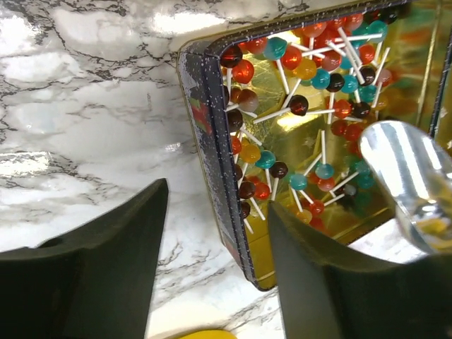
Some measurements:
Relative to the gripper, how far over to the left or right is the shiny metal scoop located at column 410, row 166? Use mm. 141 millimeters to the right
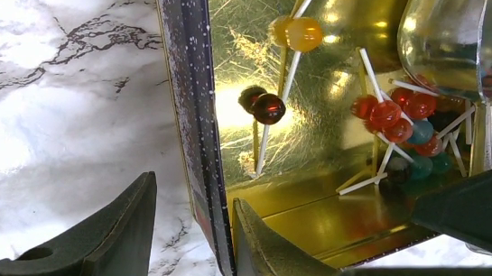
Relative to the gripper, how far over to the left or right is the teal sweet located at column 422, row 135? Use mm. 121 millimeters to the right
